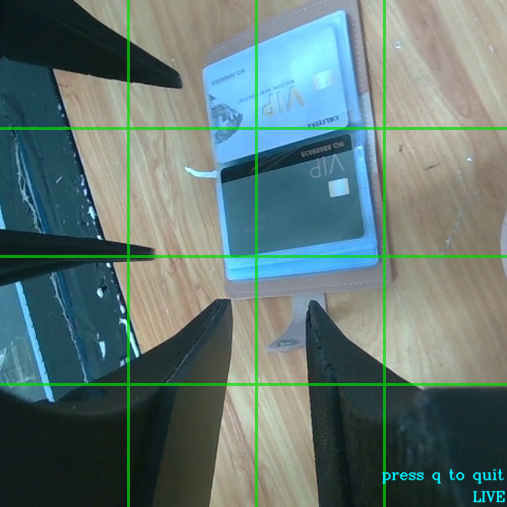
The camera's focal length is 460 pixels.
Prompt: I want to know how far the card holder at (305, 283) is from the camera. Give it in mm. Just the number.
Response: 257

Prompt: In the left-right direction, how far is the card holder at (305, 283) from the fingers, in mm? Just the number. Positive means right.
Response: 18

